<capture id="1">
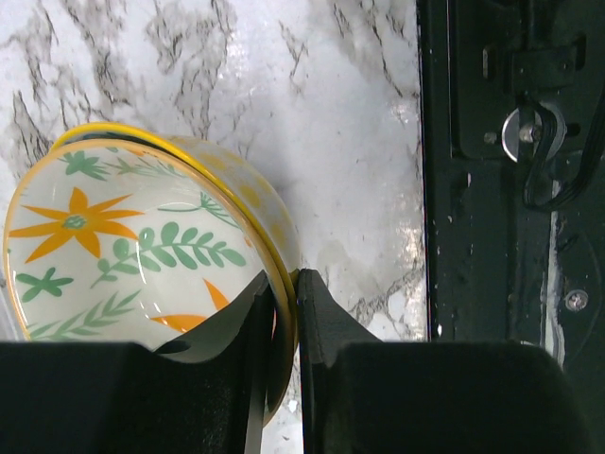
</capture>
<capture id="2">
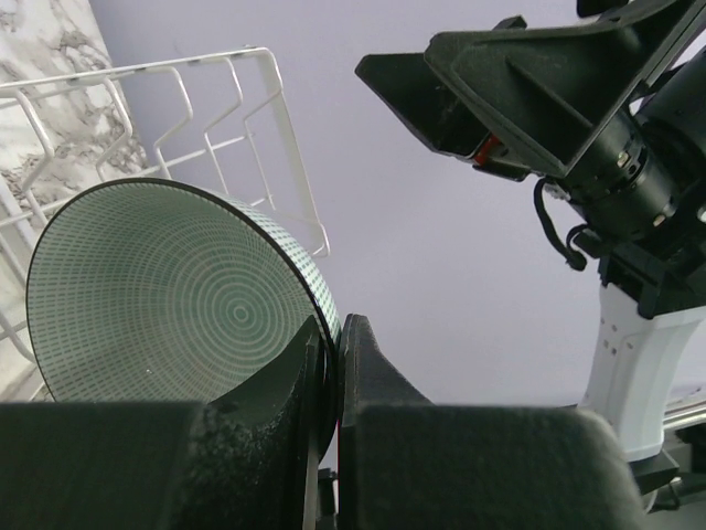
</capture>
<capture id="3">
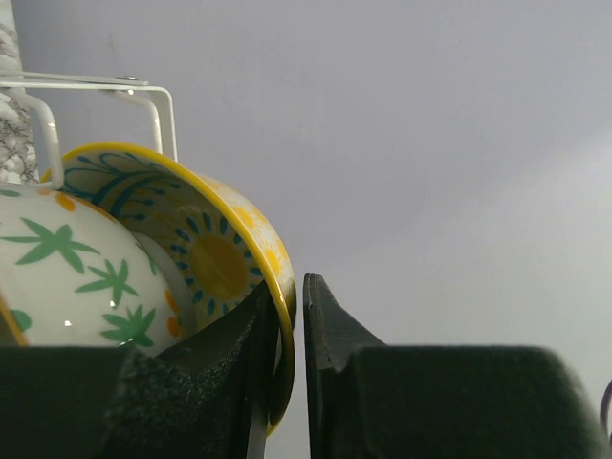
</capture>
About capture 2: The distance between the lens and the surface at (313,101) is 60.9 centimeters.
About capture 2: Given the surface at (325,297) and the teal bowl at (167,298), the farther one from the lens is the teal bowl at (167,298).
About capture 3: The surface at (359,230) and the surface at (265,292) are 39.6 centimeters apart.
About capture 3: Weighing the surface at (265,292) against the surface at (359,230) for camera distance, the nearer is the surface at (265,292).
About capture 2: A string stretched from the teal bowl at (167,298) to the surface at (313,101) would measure 50.1 centimeters.
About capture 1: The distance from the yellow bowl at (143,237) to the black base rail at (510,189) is 18.7 centimeters.
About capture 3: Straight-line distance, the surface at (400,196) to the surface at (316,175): 11.3 centimeters.
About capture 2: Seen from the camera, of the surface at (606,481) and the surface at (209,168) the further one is the surface at (209,168).
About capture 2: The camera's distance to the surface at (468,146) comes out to 27.4 centimeters.
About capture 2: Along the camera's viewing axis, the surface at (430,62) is 17.6 centimeters out.
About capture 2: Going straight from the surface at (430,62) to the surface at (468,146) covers 10.6 centimeters.
